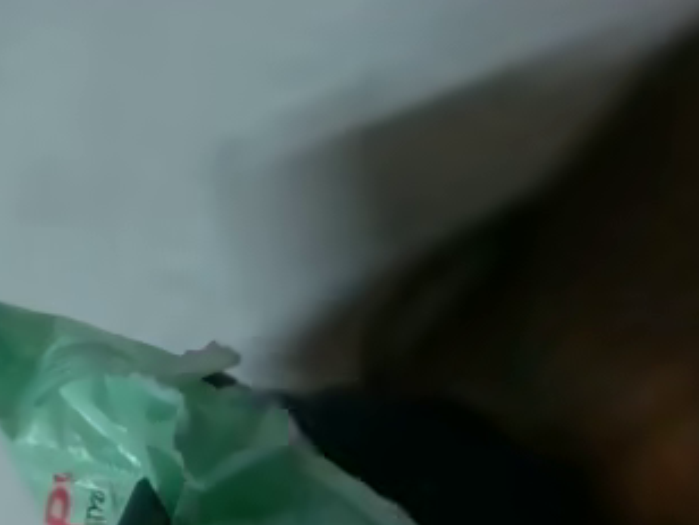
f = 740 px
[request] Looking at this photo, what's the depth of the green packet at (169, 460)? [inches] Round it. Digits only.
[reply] 3
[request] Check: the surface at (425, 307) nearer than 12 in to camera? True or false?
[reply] true
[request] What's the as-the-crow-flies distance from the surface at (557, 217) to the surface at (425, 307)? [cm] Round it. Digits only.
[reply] 4
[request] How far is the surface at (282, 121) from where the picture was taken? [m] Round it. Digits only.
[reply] 0.16
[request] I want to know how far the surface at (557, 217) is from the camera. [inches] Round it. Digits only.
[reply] 8
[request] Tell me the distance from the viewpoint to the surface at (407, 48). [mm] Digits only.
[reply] 160
